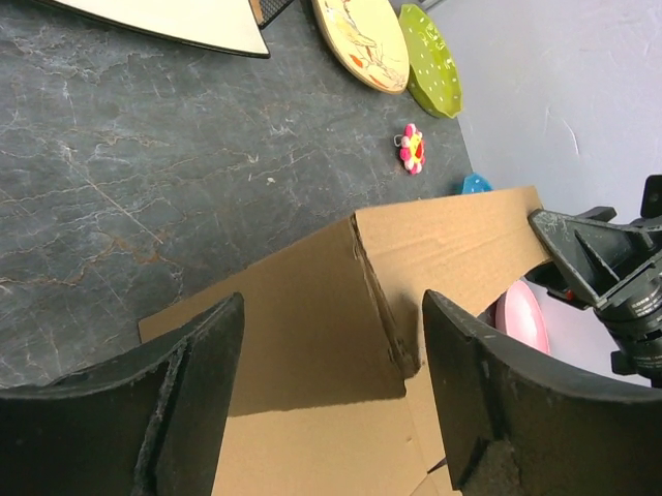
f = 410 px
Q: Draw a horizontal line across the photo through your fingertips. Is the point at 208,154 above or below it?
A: above
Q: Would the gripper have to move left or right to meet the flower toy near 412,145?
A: right
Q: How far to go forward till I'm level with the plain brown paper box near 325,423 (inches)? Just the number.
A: 0.9
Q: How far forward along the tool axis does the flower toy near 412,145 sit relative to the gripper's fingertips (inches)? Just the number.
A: 14.6
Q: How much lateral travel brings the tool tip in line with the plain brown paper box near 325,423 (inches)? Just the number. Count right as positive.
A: -0.3
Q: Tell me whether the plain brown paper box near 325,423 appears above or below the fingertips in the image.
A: below
